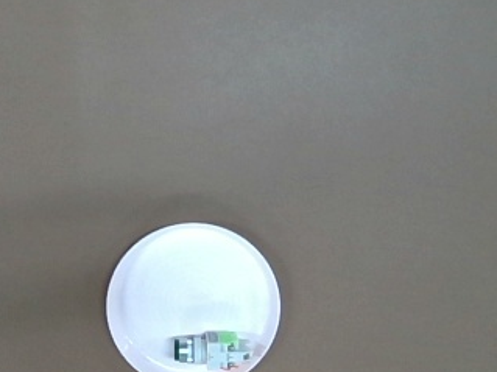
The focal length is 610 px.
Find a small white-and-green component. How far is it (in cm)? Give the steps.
Pixel: (220, 350)
Endpoints: (175, 350), (251, 350)
Apparent span = 251 - 175 = 76 px
Real span ≈ 8.2 cm
Depth = focal length × real span / apparent span = 610 × 8.2 / 76 = 65.8 cm
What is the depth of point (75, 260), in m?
0.654
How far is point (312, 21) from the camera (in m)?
0.615
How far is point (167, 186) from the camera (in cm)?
64.1
